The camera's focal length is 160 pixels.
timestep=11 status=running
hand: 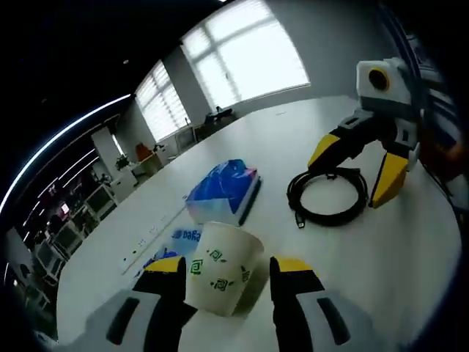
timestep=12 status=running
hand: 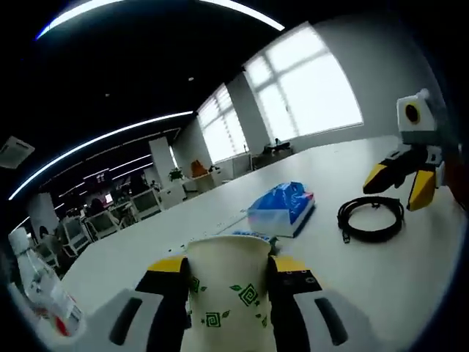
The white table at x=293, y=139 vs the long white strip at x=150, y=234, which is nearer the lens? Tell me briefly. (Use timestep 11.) Going with the long white strip.
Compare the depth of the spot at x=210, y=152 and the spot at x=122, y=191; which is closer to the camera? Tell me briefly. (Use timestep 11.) Looks like the spot at x=210, y=152.
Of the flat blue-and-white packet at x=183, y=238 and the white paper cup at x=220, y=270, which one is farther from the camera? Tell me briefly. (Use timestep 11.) It would be the flat blue-and-white packet.
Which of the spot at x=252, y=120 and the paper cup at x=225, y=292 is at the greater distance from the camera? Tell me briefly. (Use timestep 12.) The spot at x=252, y=120 sits farther back.
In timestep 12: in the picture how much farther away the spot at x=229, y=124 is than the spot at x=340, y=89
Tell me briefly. Around 2.082 metres deeper.
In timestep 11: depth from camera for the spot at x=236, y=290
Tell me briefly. The spot at x=236, y=290 sits about 0.115 metres away.
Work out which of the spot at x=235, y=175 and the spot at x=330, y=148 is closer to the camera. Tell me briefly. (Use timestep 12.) The spot at x=330, y=148 is nearer the lens.
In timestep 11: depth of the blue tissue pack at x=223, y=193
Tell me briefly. Looks like 0.245 metres.
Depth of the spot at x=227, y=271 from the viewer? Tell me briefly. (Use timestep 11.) Looks like 0.118 metres.
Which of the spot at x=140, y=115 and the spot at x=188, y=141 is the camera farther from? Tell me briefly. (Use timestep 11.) I'd go with the spot at x=140, y=115.
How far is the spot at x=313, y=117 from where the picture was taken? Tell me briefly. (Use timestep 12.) I'd estimate 1.956 metres.
